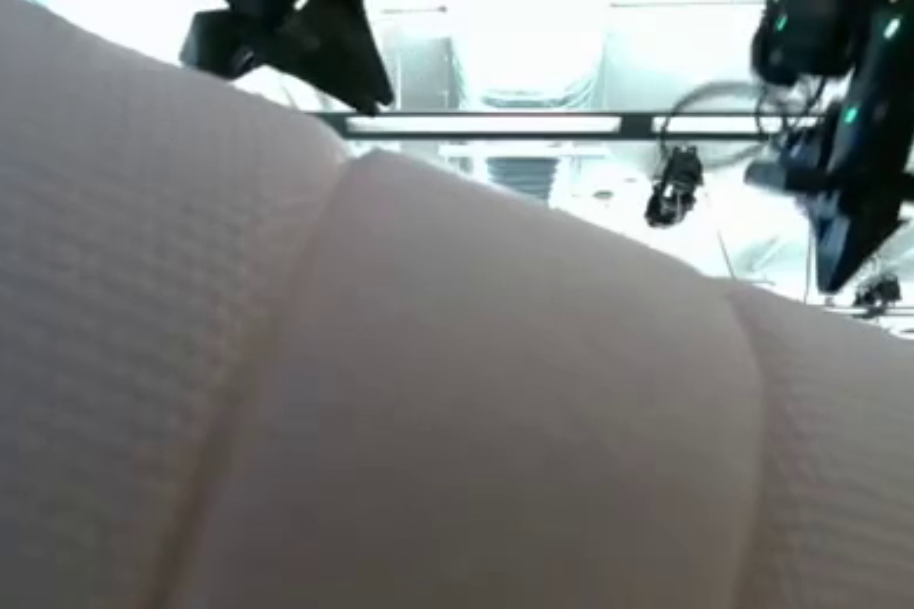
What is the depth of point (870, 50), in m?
0.544
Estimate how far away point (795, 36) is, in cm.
57.8
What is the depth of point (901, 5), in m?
0.529
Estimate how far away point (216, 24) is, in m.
0.488
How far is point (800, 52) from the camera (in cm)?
58.0
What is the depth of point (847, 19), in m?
0.562
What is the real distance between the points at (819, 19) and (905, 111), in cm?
9.5
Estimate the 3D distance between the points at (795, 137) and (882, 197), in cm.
8.2
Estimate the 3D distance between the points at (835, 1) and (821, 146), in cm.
10.7
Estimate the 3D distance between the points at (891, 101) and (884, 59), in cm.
2.9
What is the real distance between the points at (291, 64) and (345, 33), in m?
0.043
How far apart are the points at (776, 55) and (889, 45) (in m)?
0.085
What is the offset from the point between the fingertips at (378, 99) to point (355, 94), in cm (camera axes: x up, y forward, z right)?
0.0, -0.7, -1.4
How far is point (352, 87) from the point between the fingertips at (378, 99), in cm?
1.8
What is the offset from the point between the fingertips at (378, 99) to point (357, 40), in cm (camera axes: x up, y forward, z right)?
2.4, -3.0, -0.8
